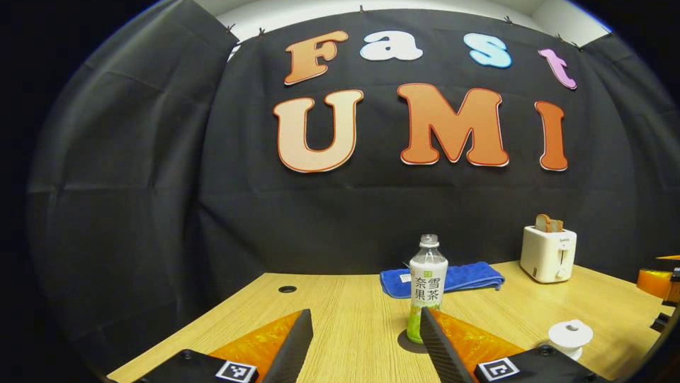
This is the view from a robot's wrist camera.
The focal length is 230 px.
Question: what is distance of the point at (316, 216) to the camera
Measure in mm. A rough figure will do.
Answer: 765 millimetres or so.

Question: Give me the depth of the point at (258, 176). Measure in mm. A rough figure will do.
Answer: About 808 millimetres from the camera.

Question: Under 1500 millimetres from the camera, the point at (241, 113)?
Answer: Yep.

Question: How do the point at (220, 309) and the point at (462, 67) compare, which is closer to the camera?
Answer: It looks like the point at (220, 309) is nearer.

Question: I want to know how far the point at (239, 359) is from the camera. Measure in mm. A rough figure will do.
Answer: I'd estimate 71 millimetres.

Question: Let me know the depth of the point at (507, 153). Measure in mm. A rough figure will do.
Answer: Roughly 660 millimetres from the viewpoint.

